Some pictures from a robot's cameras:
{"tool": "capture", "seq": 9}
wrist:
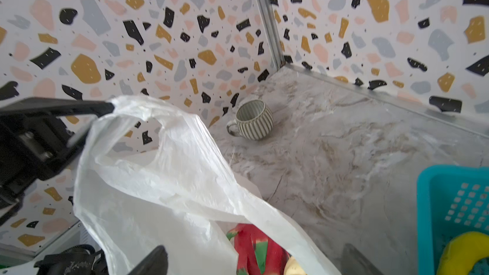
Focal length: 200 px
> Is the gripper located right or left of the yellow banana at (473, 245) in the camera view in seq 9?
left
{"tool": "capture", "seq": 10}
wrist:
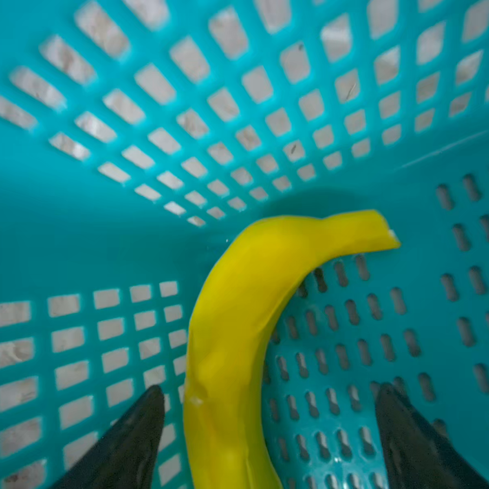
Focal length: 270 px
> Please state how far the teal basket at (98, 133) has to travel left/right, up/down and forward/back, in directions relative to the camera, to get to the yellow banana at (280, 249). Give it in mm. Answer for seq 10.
50 millimetres to the right / 30 millimetres down / 24 millimetres forward
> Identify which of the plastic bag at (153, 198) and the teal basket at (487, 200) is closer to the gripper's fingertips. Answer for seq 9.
the plastic bag
